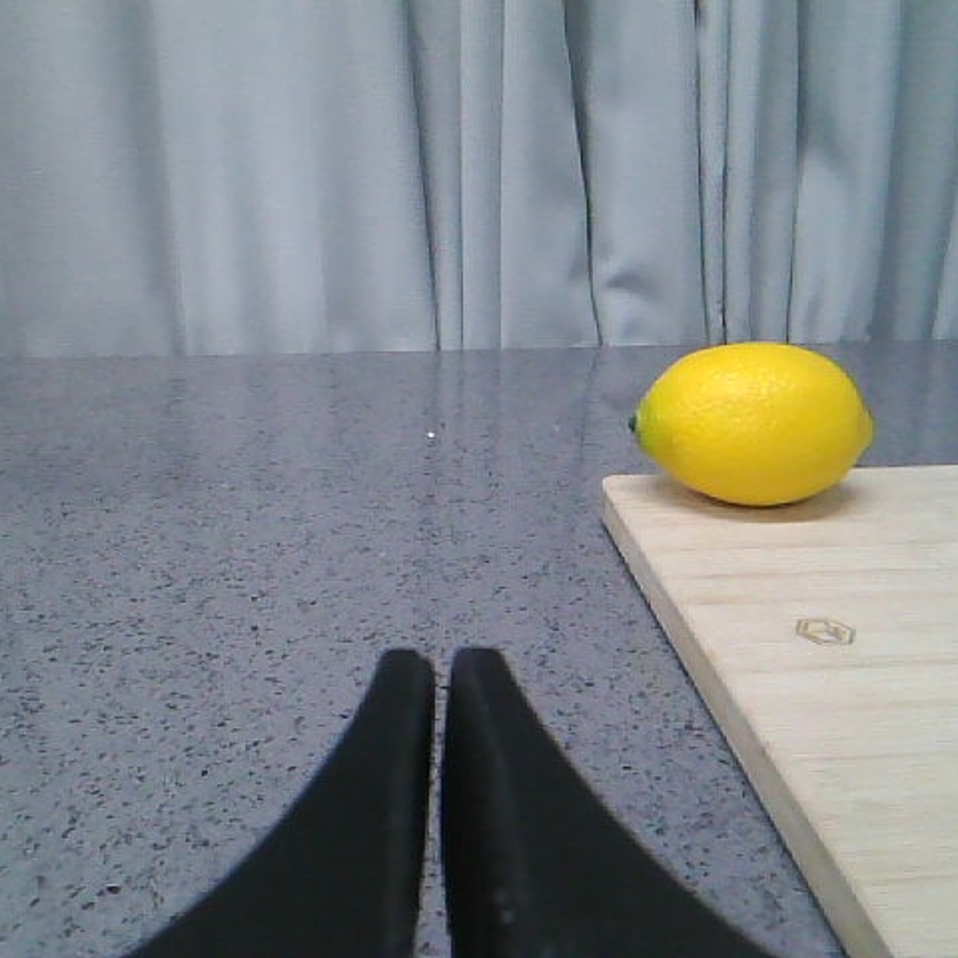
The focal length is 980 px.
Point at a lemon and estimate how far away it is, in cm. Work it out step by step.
Pixel: (757, 424)
Edge pixels: (688, 354), (822, 488)
Span in the image = √((822 − 688)² + (488 − 354)²) = 190 px
Real span ≈ 7.2 cm
Distance from the camera = focal length × real span / span in the image = 980 × 7.2 / 190 = 37.1 cm
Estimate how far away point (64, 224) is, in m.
0.690
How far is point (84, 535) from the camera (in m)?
0.421
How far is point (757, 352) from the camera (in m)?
0.384
